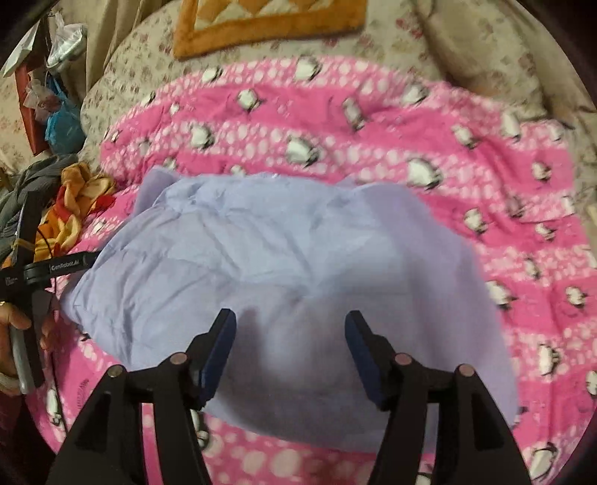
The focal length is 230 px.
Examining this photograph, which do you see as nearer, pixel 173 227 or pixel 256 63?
pixel 173 227

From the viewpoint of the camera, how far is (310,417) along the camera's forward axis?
0.343 feet

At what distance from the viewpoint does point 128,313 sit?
149 millimetres

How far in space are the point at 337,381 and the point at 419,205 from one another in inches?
7.47

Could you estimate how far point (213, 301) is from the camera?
0.505ft

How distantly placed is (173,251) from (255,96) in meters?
0.285

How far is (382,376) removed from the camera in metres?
0.069

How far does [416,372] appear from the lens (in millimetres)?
65

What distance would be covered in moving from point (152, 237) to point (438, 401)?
0.259 meters

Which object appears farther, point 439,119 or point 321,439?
point 439,119

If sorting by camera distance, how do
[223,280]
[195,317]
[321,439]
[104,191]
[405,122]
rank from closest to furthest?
[321,439]
[195,317]
[223,280]
[405,122]
[104,191]

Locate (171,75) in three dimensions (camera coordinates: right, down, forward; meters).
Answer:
(-0.266, -0.406, 0.346)

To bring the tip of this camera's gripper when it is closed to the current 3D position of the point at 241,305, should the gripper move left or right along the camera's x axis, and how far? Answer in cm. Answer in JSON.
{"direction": "left", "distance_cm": 3.3}

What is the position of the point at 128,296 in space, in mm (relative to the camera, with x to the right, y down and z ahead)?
(-137, 36, 159)

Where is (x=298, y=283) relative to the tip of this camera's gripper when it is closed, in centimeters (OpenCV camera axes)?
(0.6, -1.6, 3.6)

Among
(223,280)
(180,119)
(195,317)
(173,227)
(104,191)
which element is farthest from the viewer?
(104,191)

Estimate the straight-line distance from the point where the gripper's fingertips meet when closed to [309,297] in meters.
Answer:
0.031

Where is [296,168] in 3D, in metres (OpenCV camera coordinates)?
(0.011, -0.131, 0.329)

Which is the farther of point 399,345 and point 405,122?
point 405,122

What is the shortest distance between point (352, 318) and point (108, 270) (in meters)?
0.223

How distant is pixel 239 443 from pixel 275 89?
0.436 m

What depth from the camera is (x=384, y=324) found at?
0.132 metres

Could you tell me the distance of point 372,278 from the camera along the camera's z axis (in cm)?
15.7

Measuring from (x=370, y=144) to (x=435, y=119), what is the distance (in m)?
0.116

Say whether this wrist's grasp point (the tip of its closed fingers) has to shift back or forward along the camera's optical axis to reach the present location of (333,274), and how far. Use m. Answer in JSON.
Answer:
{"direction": "forward", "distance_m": 0.036}

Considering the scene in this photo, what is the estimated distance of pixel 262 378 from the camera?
4.62 inches

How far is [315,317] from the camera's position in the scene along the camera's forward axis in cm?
14.1
